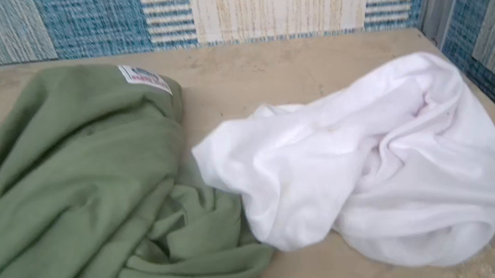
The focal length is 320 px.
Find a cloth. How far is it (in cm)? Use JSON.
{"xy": [77, 211], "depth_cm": 16.5}
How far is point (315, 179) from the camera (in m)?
0.18
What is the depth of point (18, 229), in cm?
15.8
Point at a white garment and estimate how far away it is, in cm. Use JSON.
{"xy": [386, 160], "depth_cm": 18.6}
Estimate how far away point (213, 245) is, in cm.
17.3
